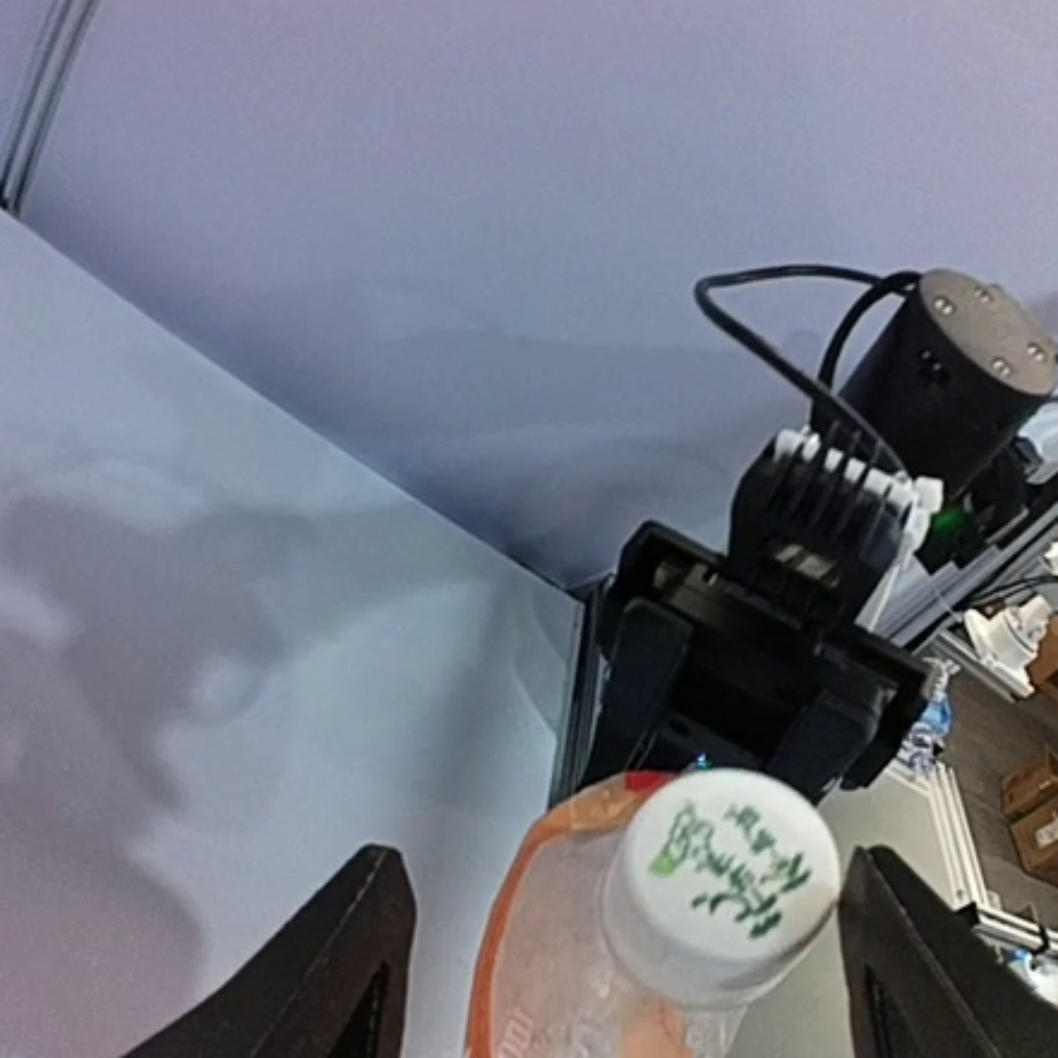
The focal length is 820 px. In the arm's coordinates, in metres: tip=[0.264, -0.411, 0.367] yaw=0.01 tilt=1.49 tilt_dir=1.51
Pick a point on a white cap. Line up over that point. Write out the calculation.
White cap: at (718, 860)
Going straight down, the gripper lands at: (625, 890)
Error right in the picture ≈ 0.008 m
Error up in the picture ≈ 0.003 m
Picture right, in the arm's axes = (cos(yaw), sin(yaw)) = (cos(0.01), sin(0.01)) = (1.000, 0.010)
Picture up, in the arm's axes = (-sin(yaw), cos(yaw)) = (-0.010, 1.000)
Move = error right × picture right + error up × picture up = 0.008 × (1.000, 0.010) + 0.003 × (-0.010, 1.000) = (0.008, 0.003) m
New position = tip + move = (0.264, -0.411) + (0.008, 0.003) = (0.272, -0.408) m
Distance to move = √(0.008² + 0.003²) = 0.009 m
Lined up before the move (within 0.02 m)? 0.009 < 0.02, so yes
